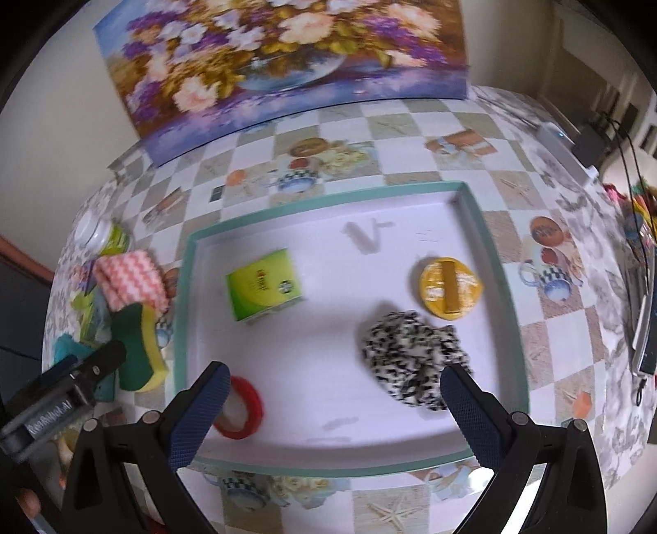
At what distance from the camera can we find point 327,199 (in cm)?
22.9

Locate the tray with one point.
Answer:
[180, 312]

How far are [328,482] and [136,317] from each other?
10.34 inches

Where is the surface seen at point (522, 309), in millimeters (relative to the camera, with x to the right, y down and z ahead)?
(176, 19, 187)

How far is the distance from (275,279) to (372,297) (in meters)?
0.08

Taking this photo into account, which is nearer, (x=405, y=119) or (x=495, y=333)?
(x=495, y=333)

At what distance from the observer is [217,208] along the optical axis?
289 millimetres

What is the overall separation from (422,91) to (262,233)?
33.9 centimetres

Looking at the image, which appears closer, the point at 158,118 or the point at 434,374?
the point at 434,374

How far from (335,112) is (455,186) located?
22.8 cm

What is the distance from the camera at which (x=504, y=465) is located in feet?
0.14

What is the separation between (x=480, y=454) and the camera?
0.06 m

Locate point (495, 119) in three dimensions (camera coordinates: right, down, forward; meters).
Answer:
(0.255, -0.266, 0.266)

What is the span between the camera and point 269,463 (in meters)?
0.18

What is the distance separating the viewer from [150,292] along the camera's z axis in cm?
24.3

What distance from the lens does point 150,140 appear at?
32.2 cm

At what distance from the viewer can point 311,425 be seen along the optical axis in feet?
0.61

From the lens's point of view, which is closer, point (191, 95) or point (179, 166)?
point (191, 95)
